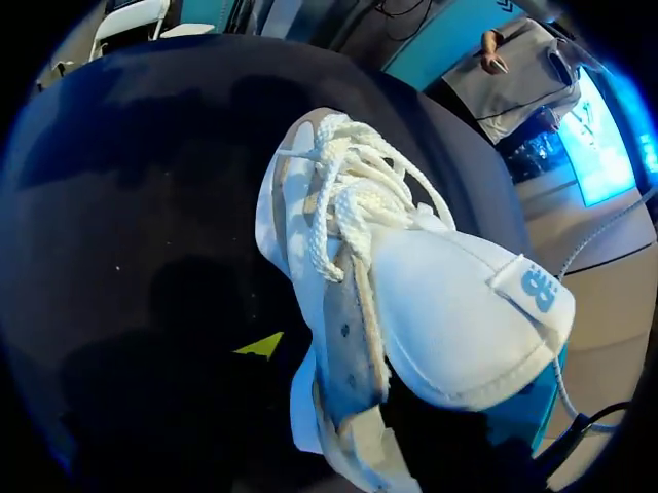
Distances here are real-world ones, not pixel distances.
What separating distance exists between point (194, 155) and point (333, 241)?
0.519 ft

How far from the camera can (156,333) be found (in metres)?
0.112

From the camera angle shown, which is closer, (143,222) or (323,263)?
(323,263)

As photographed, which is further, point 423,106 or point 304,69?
point 423,106

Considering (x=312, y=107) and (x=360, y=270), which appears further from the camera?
(x=312, y=107)

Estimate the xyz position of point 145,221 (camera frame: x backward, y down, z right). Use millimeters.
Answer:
(-123, -23, -140)

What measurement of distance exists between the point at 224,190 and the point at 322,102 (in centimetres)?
17.1

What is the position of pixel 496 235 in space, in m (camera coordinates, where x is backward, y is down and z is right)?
(-0.350, -0.033, 0.349)

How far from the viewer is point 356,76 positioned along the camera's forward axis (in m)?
0.275

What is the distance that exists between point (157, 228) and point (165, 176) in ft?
0.152

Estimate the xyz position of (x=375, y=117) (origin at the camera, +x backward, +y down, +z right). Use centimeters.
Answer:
(-26.0, -18.9, 6.9)

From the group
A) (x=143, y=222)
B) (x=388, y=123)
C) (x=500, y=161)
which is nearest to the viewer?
(x=143, y=222)

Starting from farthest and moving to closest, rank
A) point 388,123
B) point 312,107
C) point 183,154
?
point 388,123
point 312,107
point 183,154

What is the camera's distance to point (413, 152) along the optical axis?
0.899ft

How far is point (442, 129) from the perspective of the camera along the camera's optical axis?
0.353 meters

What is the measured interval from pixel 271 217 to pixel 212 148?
0.100m

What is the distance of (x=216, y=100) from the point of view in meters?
0.167

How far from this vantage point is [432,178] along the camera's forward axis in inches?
10.92

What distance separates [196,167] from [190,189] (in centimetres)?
2.1

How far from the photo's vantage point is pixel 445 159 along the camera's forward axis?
31.5 cm

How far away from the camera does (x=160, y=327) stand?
4.49 inches

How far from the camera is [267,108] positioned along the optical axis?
7.48 inches

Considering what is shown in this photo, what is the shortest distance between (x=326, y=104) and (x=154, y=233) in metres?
0.236
